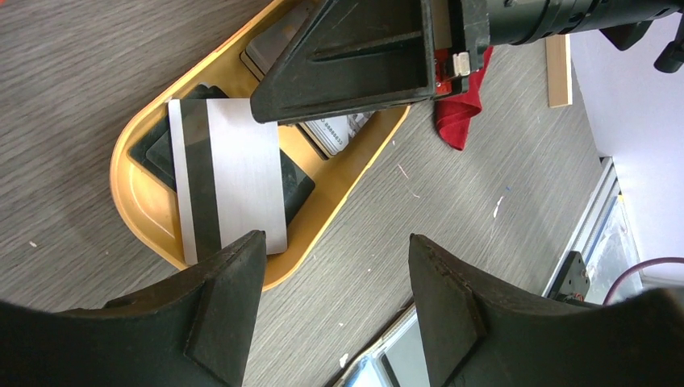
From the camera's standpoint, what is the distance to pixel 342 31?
0.477 feet

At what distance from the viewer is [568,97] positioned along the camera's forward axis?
0.428m

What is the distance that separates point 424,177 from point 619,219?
1.625 ft

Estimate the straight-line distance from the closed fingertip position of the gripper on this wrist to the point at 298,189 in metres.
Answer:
0.072

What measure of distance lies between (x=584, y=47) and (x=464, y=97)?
0.336 metres

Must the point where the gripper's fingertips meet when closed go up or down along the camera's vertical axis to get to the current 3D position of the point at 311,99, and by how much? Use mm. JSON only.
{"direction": "up", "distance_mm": 60}

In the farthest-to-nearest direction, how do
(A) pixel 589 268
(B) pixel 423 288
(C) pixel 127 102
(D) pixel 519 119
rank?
1. (A) pixel 589 268
2. (D) pixel 519 119
3. (C) pixel 127 102
4. (B) pixel 423 288

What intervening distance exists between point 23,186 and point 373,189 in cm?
20.2

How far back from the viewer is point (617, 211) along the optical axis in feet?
1.911

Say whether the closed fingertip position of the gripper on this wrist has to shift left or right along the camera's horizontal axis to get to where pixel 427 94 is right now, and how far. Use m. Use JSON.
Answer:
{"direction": "right", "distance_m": 0.036}

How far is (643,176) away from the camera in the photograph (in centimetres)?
56.7

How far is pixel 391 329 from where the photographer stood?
0.271m

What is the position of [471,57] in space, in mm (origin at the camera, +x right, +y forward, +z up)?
(52, 140, 56)

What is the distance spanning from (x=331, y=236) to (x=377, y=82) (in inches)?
4.98

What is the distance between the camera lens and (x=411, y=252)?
13.7 cm

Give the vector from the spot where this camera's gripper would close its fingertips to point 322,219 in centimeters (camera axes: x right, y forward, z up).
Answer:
(-0.9, 4.7, 0.4)

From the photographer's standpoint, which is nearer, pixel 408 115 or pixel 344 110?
pixel 344 110

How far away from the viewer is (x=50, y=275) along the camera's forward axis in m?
0.156

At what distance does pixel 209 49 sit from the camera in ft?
0.647

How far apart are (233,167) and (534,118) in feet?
1.261

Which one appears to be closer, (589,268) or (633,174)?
(589,268)

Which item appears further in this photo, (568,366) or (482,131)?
(482,131)

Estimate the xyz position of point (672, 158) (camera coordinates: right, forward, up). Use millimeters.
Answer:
(501, 523, 57)

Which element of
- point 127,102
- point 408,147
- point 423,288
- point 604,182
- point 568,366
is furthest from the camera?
point 604,182

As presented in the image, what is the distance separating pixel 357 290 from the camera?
0.260 metres

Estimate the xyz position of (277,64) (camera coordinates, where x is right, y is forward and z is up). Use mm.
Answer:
(-27, 149, 56)

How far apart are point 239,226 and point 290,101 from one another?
7.5 cm
